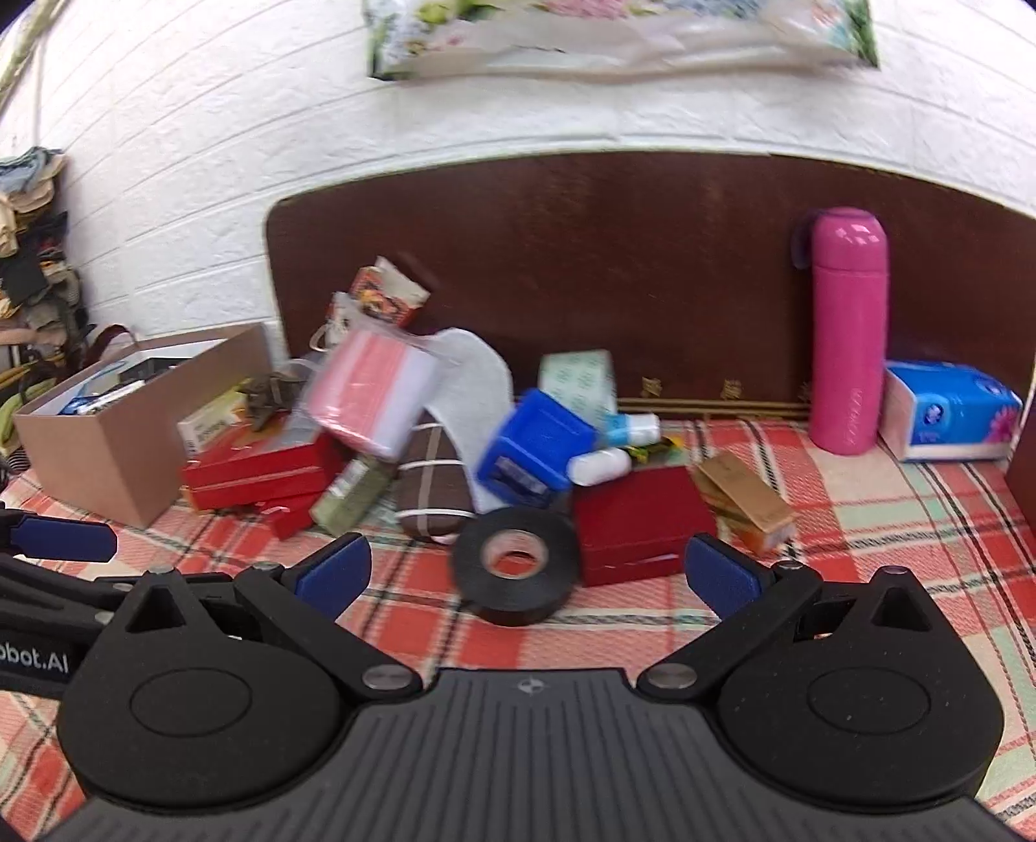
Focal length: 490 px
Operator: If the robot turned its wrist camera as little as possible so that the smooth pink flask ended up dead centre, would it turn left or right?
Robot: right
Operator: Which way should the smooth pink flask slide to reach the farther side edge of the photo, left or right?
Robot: left
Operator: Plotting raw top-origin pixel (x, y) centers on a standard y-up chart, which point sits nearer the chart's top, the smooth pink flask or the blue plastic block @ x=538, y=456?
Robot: the blue plastic block
